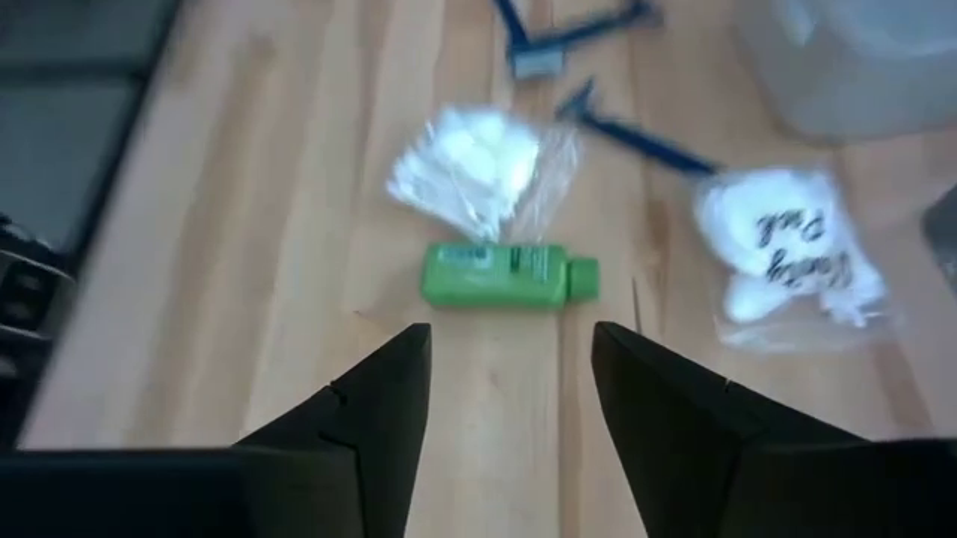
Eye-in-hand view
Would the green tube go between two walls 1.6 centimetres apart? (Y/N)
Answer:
N
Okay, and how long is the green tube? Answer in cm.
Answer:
roughly 9.8 centimetres
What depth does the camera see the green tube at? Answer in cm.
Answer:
roughly 26.9 centimetres
